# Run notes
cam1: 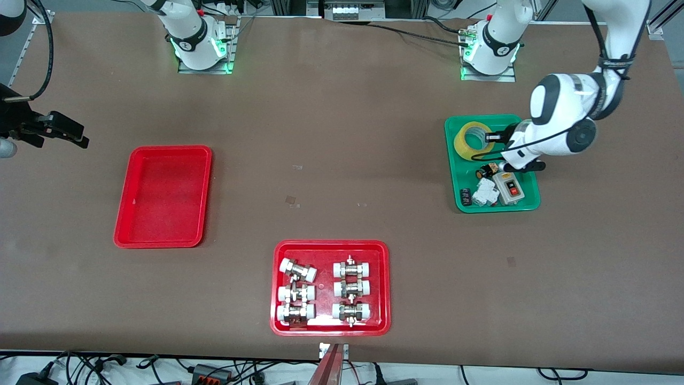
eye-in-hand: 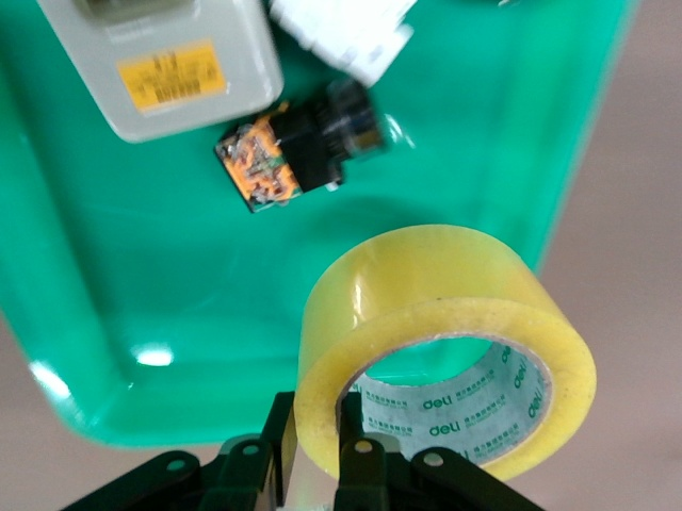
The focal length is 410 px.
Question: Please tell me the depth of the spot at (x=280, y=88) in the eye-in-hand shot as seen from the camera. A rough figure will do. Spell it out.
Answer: One hundred forty-three millimetres.

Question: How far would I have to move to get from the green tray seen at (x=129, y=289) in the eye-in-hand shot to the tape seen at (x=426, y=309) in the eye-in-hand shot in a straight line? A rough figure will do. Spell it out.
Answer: One hundred seventy-eight millimetres.

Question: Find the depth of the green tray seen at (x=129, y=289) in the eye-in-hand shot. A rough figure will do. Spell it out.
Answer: Two hundred twenty-nine millimetres.

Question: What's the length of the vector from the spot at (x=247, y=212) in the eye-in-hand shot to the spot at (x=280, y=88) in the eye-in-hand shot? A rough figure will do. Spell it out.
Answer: Eighty millimetres.

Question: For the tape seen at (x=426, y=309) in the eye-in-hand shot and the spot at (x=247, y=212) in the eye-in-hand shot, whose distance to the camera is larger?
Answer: The spot at (x=247, y=212) in the eye-in-hand shot.

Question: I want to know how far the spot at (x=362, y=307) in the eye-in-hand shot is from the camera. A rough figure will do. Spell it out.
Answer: One hundred thirty-three millimetres.

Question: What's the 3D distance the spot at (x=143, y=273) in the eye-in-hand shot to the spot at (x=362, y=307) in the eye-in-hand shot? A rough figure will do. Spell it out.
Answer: One hundred forty-seven millimetres.

